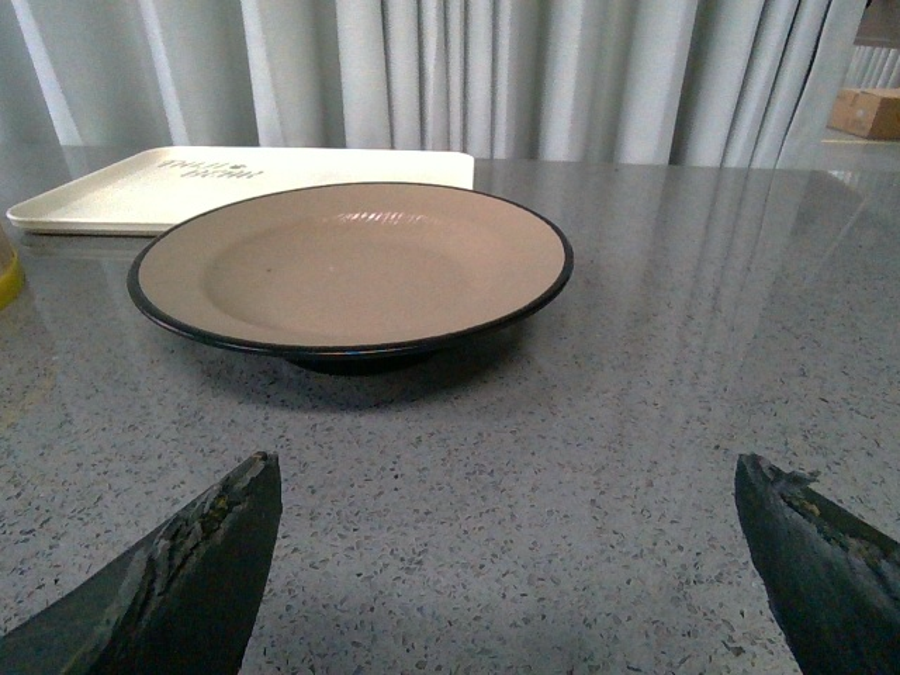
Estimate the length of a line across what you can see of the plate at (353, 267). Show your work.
Actual span ≈ 20.9 cm
Edges: (128, 278), (568, 278)
Span in pixels = 568 - 128 = 440 px
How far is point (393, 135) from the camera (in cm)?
70.4
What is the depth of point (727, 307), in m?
0.350
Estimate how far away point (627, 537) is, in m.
0.194
